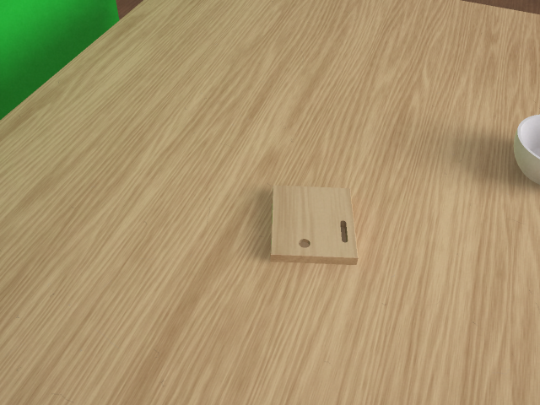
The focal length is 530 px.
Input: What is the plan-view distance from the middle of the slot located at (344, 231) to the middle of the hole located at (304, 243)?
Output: 1.4 inches
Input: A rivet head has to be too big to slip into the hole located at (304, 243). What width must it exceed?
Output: 0.4 inches
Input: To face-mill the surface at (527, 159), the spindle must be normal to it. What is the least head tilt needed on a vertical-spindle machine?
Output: 82 degrees
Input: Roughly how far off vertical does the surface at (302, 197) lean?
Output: 90 degrees
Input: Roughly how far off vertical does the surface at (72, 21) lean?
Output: 0 degrees
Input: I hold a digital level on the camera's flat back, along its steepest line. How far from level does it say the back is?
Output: 44 degrees
